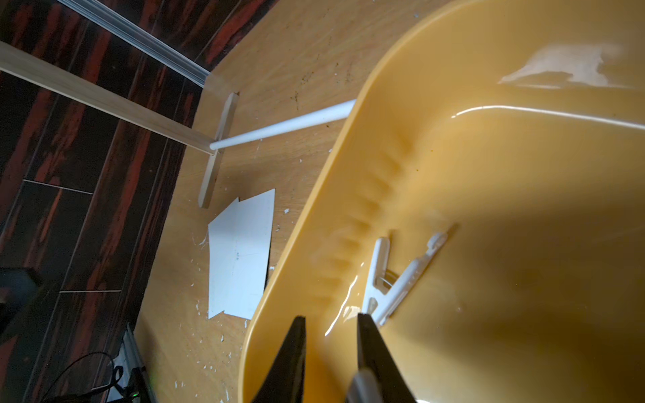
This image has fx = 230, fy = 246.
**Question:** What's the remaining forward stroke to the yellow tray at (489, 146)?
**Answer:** 7.0 cm in the pointing direction.

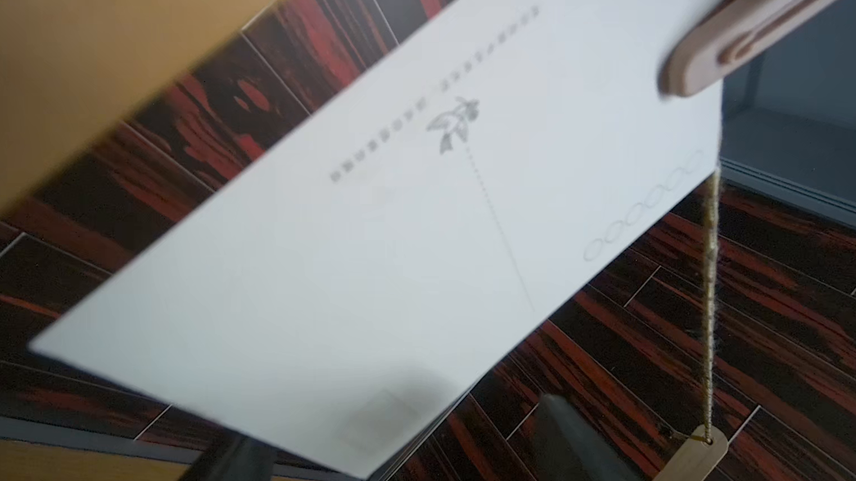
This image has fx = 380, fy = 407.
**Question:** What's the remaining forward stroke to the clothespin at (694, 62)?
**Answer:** 2.9 cm in the pointing direction.

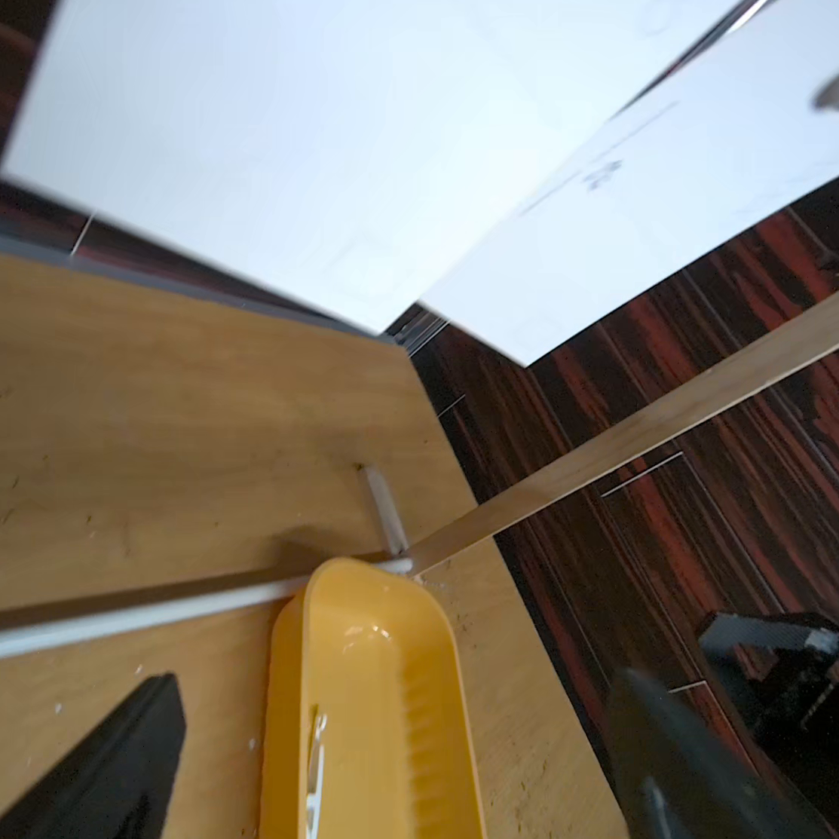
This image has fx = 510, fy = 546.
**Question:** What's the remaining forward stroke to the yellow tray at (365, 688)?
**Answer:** 22.2 cm in the pointing direction.

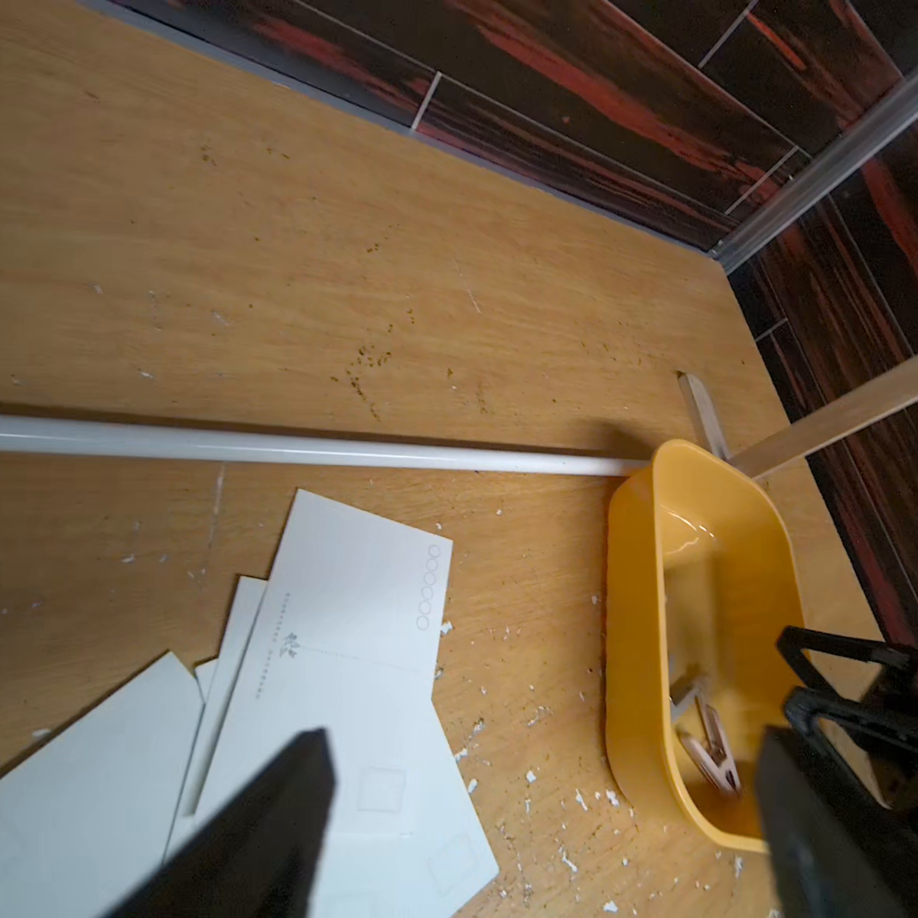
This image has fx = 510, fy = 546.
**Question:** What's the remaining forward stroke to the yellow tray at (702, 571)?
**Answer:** 29.5 cm in the pointing direction.

